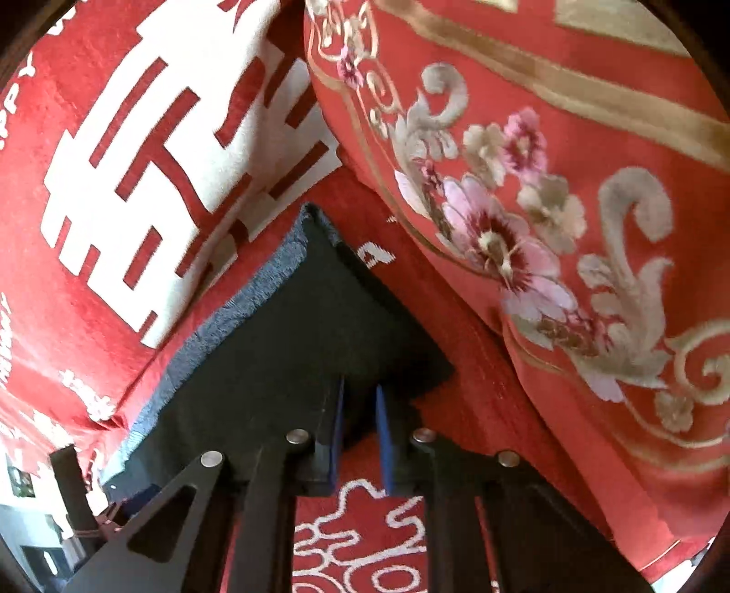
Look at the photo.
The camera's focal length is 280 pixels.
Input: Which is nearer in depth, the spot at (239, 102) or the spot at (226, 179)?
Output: the spot at (239, 102)
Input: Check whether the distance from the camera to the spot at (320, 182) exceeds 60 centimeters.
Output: no
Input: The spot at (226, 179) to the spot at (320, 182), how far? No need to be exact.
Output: 10 centimeters
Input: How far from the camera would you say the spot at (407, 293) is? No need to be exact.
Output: 18 centimeters
